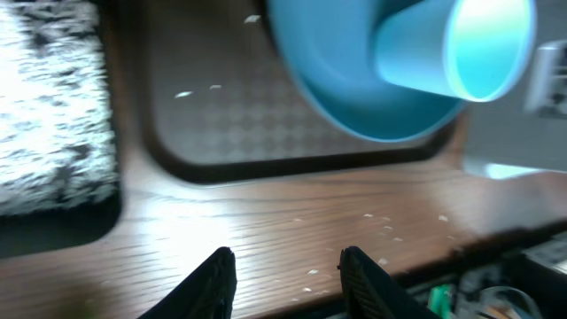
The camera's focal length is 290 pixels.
To be in line with the cup at (479,50), the fingertips should slide 14.4 centimetres right.
The blue plate at (384,112) is located 18.9 centimetres from the end effector's fingertips.
From the hand camera's perspective, the cup at (479,50) is offset from the gripper centerline by 5.3 centimetres up.
